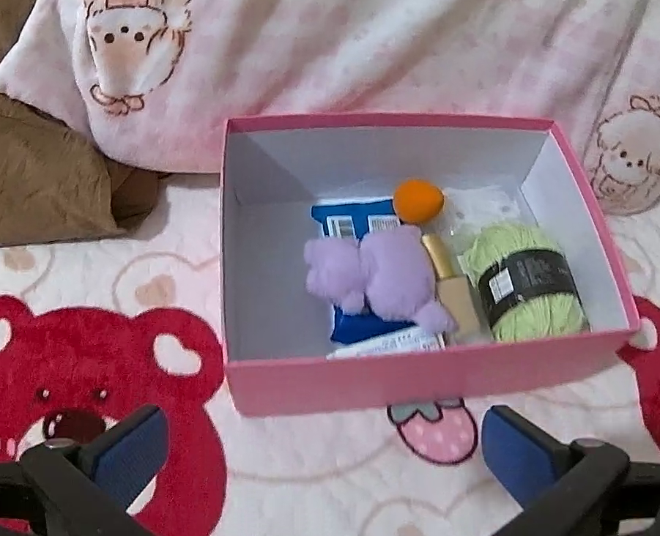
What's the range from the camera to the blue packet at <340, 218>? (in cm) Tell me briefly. Roughly 47.3 cm.
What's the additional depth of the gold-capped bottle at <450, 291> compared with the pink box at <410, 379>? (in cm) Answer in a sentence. That's about 7.3 cm.
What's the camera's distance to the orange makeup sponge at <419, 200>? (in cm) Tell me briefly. 45.9 cm.
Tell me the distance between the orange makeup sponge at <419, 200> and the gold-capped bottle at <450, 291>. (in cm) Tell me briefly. Looks like 8.3 cm.
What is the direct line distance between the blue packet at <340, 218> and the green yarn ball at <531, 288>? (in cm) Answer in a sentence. It comes to 17.2 cm.
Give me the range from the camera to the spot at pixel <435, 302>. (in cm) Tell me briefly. Approximately 41.7 cm.
